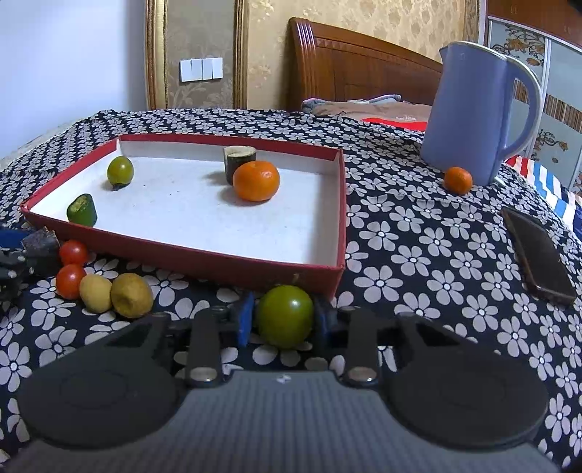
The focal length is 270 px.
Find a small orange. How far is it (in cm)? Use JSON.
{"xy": [255, 181], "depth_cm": 24.3}
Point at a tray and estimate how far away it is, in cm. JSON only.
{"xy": [178, 217], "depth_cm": 23.7}
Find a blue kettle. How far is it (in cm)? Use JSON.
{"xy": [467, 125], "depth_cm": 33.2}
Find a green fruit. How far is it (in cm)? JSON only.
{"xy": [283, 312], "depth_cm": 12.1}
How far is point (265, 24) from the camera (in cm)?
94.5
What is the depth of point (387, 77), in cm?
133.5
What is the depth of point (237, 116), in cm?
54.5
